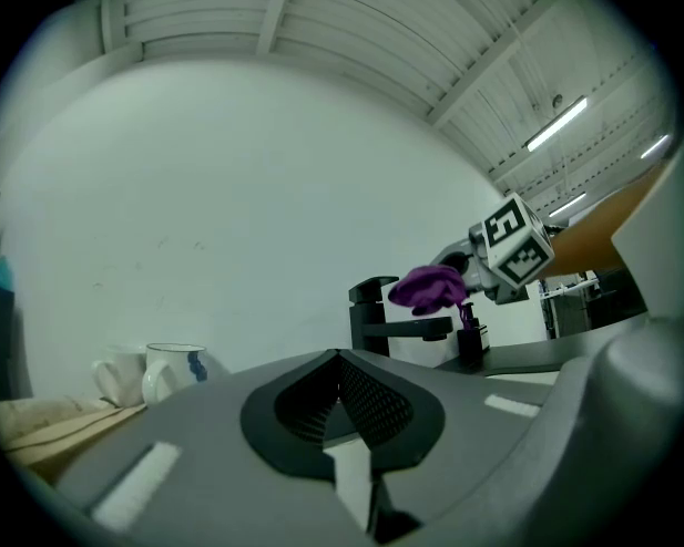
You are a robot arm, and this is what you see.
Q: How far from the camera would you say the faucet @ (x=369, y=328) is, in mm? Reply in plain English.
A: The distance from the camera to the faucet @ (x=369, y=328) is 217 mm.
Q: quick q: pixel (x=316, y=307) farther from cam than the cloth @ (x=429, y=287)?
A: yep
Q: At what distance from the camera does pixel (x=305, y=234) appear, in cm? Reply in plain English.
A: Pixel (x=305, y=234) is at a depth of 31.5 cm.
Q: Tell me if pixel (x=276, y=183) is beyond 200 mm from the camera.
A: yep
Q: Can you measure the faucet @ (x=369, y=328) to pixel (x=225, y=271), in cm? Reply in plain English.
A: The actual distance between the faucet @ (x=369, y=328) and pixel (x=225, y=271) is close to 23.7 cm.
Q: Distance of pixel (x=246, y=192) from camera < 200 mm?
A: nope
